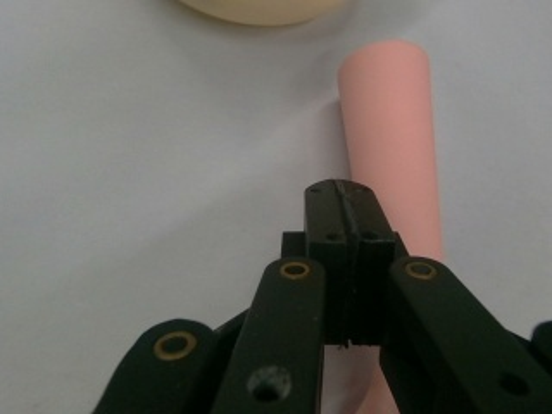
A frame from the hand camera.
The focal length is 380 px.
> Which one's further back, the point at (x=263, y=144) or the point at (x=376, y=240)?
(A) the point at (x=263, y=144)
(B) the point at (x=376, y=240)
A
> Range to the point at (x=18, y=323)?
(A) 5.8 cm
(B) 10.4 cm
B
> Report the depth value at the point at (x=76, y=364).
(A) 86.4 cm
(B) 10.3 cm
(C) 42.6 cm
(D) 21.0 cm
B
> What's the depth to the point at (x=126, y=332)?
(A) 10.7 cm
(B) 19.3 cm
A
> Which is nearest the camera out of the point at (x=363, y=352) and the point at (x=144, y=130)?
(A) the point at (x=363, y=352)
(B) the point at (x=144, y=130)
A
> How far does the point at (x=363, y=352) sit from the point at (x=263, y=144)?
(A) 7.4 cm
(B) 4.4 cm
A
